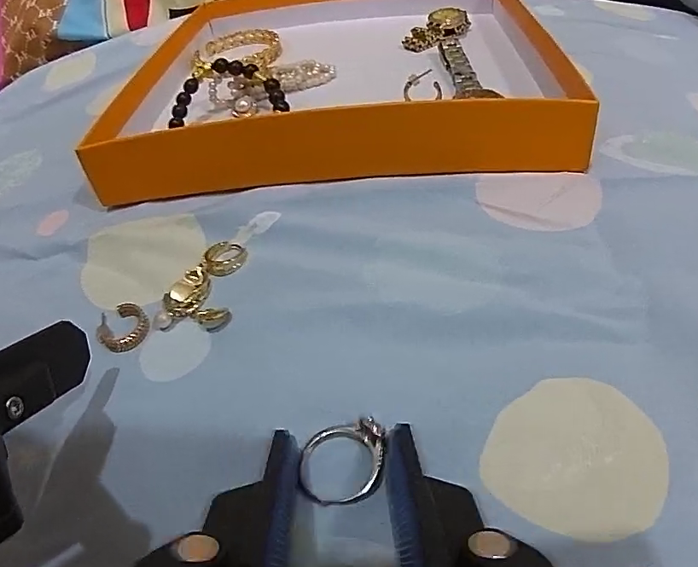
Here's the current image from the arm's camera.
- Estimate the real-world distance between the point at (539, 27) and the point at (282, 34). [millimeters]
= 181
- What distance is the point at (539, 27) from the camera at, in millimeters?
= 233
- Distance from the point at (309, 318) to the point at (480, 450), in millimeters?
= 66
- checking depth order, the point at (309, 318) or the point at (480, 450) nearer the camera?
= point at (480, 450)
